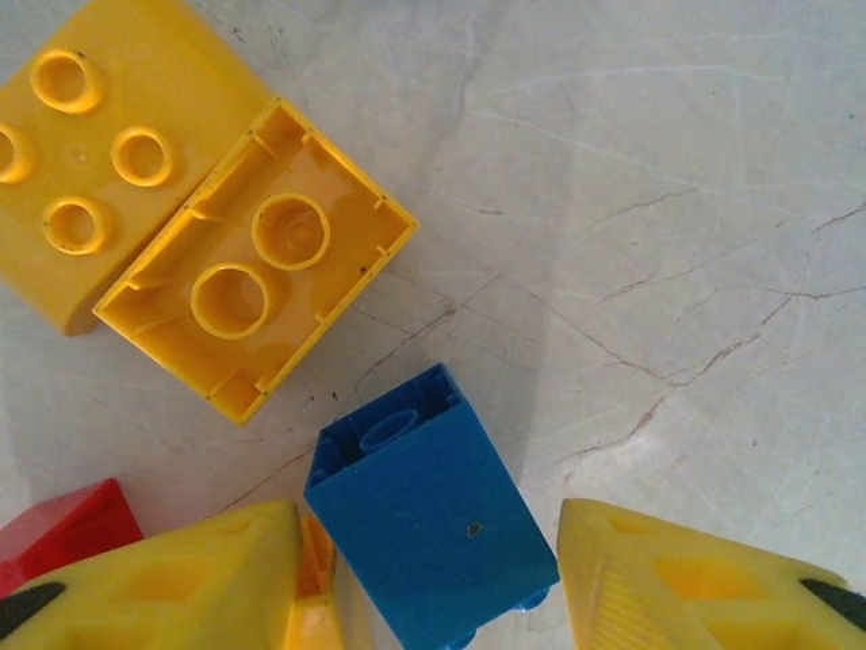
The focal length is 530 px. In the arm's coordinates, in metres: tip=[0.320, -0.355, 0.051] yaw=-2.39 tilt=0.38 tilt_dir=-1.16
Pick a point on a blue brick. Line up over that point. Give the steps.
Blue brick: at (428, 515)
Going straight down, the gripper lands at: (429, 527)
Gap right in the picture ≈ 0.000 m
Gap up in the picture ≈ 0.004 m
Picture right, in the arm's axes = (cos(yaw), sin(yaw)) = (cos(-2.39), sin(-2.39)) = (-0.731, -0.683)
Picture up, in the arm's axes = (-sin(yaw), cos(yaw)) = (0.683, -0.731)
Move = gap right × picture right + gap up × picture up = 0.000 × (-0.731, -0.683) + 0.004 × (0.683, -0.731) = (0.003, -0.003) m
Target = tip + move = (0.320, -0.355) + (0.003, -0.003) = (0.323, -0.358) m
Length of the move = √(0.003² + (-0.003)²) = 0.004 m
Lined up to begin with (within 0.02 m)? 0.004 < 0.02, so yes
